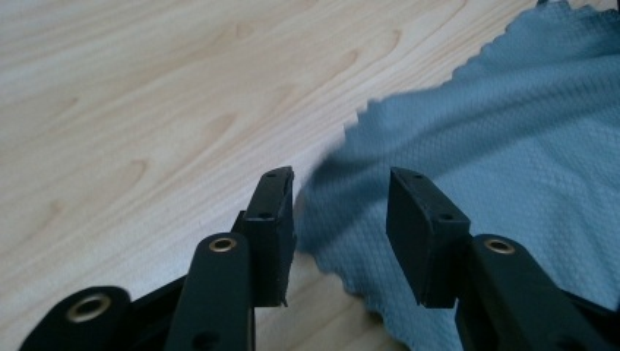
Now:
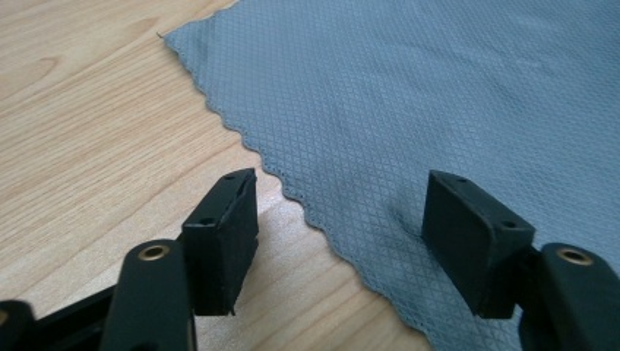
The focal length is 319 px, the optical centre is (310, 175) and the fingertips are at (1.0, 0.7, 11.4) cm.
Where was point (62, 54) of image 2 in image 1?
[148, 158]
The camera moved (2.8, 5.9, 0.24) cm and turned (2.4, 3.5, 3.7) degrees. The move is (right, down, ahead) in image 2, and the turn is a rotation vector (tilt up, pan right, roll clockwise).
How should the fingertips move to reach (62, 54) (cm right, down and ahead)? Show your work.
Match in image 1: (148, 158)
Lens distortion: small
With the camera's turn undone = (148, 158) rotated by (-2.4, -3.5, -3.7) degrees = (122, 182)
Parallax in y = 182 − 54 = 128 px
Pixels from centre = 182 − 175 = 7 px
Depth = (focal length × move down − pixels from centre × move ahead) ÷ parallax = (319 × 5.9 − 7 × 0.24) ÷ 128 = (1882.1 − 1.68) ÷ 128 = 1880.42 ÷ 128 = 14.7 cm
Right of the camera ≈ -11.6 cm
Down from the camera ≈ -5.7 cm
From the fingertips = (right, down, depth) − fingertips = (-11.6, -5.7, 14.7) − (1.0, 0.7, 11.4) = (-12.6, -6.4, 3.3) cm
Would closing now pinch that exact spot? no
